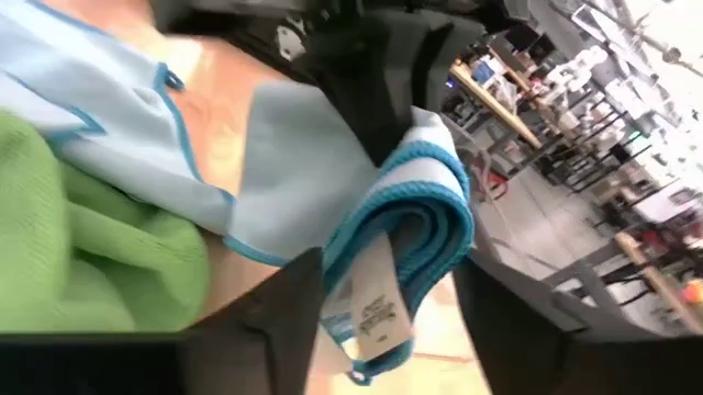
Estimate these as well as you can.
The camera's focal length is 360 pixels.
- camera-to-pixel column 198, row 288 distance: 18.7cm
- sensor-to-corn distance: Not visible
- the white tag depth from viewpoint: 9.9cm
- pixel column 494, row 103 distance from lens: 258.2cm
